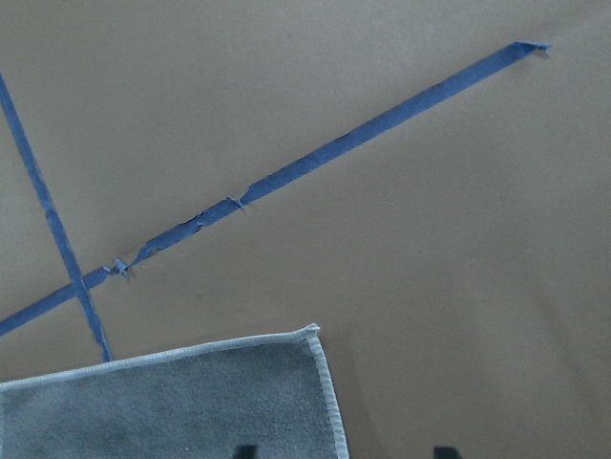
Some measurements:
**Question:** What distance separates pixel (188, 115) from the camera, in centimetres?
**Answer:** Estimated at 28.7 centimetres.

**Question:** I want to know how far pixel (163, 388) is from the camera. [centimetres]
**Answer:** Looks like 28.2 centimetres.

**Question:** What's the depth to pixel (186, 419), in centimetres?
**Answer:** Pixel (186, 419) sits about 27.8 centimetres away.

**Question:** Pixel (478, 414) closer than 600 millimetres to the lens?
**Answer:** yes

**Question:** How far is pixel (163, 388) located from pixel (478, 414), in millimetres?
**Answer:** The distance is about 190 millimetres.

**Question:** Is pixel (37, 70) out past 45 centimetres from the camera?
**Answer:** no

